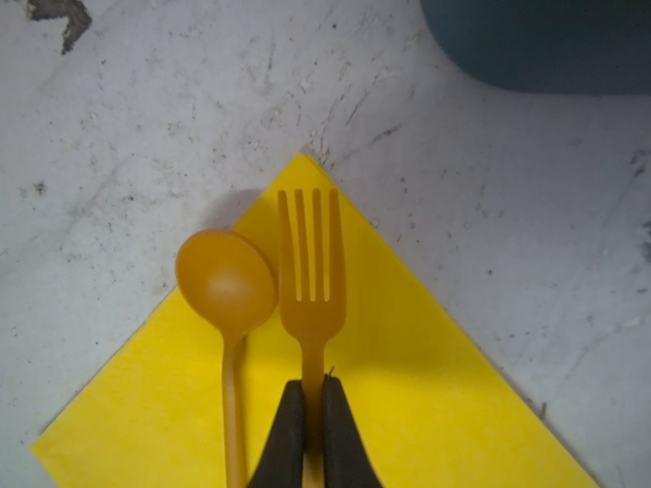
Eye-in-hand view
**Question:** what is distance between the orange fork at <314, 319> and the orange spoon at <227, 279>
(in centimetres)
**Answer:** About 3.8 cm.

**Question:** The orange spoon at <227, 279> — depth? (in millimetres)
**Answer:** Roughly 103 mm.

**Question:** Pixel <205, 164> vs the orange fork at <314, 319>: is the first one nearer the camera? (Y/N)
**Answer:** N

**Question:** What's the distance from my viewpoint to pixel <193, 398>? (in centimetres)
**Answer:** 12.6 cm.

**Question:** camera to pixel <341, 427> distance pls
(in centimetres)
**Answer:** 7.2 cm or so.

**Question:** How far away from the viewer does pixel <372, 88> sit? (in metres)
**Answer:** The camera is 0.105 m from pixel <372, 88>.

